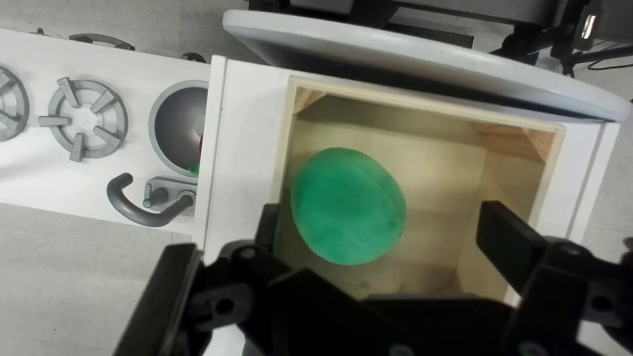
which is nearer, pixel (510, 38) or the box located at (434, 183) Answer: box located at (434, 183)
